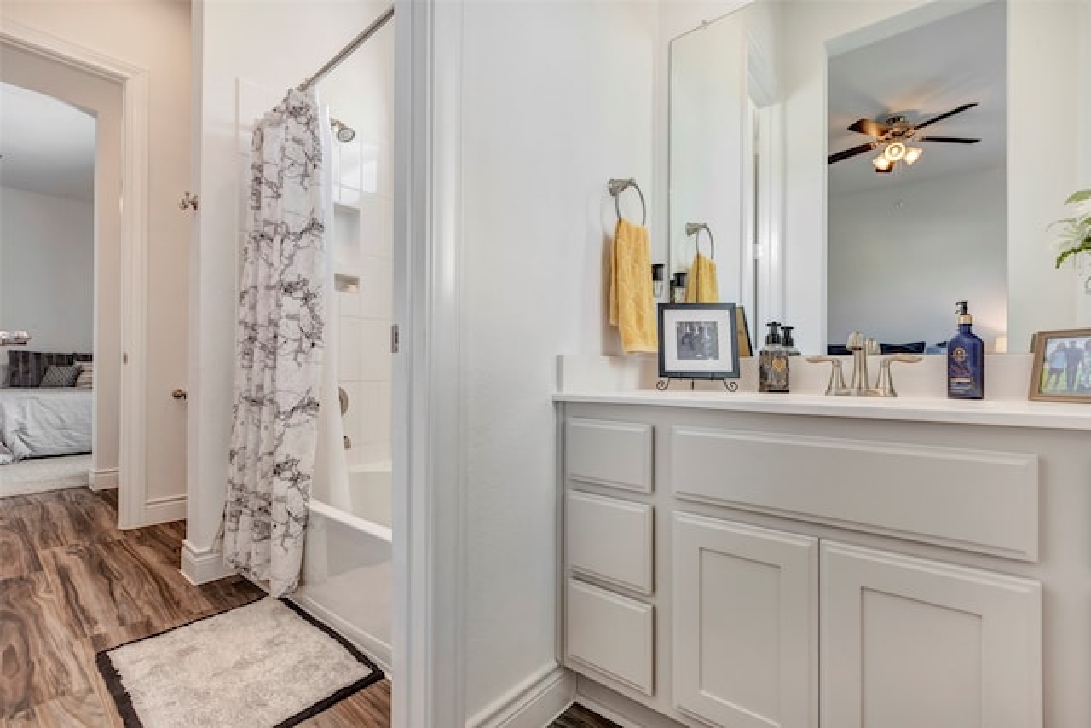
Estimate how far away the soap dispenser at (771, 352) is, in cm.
146.3
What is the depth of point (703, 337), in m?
1.53
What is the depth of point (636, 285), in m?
1.49
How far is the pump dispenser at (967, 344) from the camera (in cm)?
119.7
